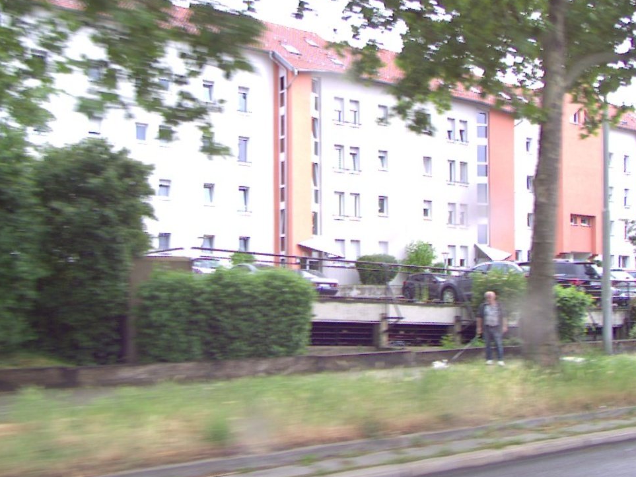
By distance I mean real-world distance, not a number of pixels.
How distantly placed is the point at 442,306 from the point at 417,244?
2305 centimetres

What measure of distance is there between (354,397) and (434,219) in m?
37.3

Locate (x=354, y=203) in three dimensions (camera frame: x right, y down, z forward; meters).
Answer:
(2.12, -1.99, 39.43)

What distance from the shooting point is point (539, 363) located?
890 centimetres

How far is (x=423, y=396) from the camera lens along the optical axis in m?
6.63

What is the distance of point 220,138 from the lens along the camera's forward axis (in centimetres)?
775

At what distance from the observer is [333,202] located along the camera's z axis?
128 feet

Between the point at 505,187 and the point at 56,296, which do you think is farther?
the point at 505,187

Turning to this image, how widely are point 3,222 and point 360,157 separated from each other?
30.8 m

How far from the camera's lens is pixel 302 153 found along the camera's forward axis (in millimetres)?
36665

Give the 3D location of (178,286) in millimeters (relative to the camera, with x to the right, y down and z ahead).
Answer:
(-2532, 832, 11560)

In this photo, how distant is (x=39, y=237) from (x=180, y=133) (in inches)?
210

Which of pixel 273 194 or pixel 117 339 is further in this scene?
pixel 273 194

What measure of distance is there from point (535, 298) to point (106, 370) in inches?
271

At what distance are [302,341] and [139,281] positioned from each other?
3.58 metres

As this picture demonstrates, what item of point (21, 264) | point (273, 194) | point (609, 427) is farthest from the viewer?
point (273, 194)

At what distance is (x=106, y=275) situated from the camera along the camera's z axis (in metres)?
11.9

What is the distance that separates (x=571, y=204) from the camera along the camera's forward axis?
168ft

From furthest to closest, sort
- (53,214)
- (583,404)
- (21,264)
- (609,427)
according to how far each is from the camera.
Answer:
(53,214), (21,264), (583,404), (609,427)

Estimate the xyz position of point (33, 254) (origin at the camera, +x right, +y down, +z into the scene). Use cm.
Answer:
(-484, 25, 1071)

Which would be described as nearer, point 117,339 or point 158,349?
point 158,349

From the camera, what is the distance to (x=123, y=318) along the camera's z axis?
40.8 ft

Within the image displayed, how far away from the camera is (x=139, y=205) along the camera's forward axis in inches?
482
